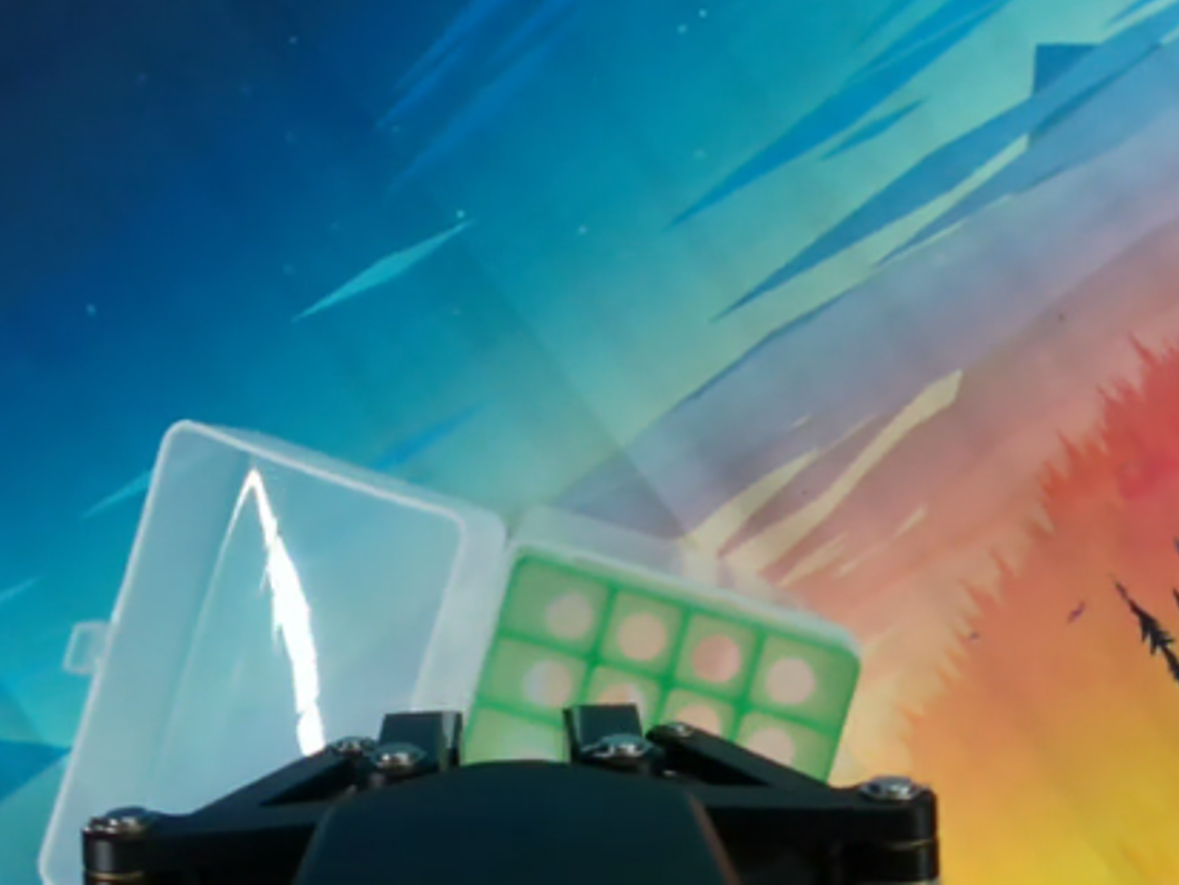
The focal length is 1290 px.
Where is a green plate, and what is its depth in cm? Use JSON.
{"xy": [669, 666], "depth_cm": 29.8}
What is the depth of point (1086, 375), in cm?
43.1
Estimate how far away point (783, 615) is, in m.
0.301
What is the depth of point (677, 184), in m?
0.430
